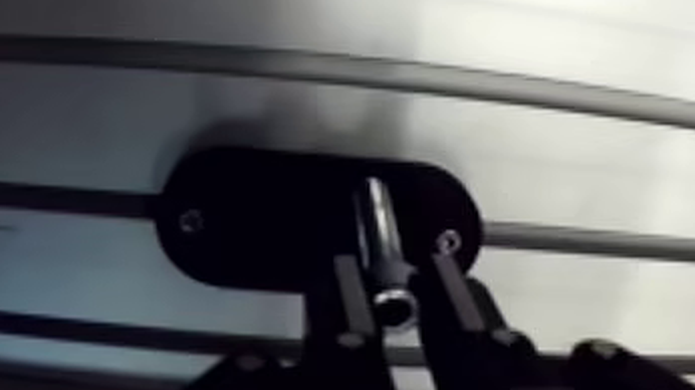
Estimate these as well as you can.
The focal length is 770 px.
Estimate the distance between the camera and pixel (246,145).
24 centimetres.
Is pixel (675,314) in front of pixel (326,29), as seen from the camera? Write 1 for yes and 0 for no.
0
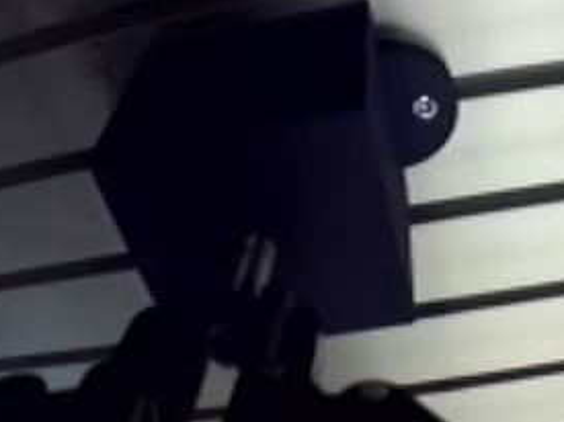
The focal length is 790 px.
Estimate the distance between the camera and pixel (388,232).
21 centimetres.
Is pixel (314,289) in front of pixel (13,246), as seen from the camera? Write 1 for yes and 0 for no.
1
